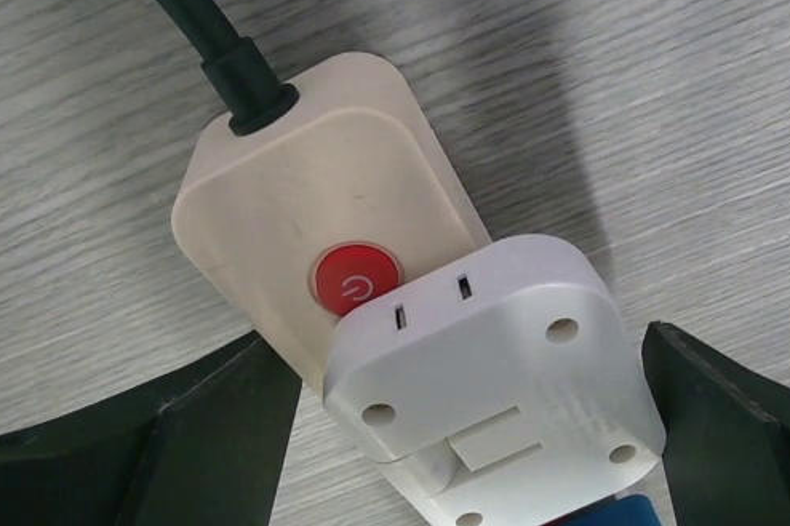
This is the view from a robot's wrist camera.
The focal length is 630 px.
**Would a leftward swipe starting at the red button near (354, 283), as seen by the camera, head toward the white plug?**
no

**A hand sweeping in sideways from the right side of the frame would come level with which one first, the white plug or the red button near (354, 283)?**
the white plug

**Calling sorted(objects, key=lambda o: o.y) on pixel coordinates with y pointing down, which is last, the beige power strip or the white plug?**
the white plug

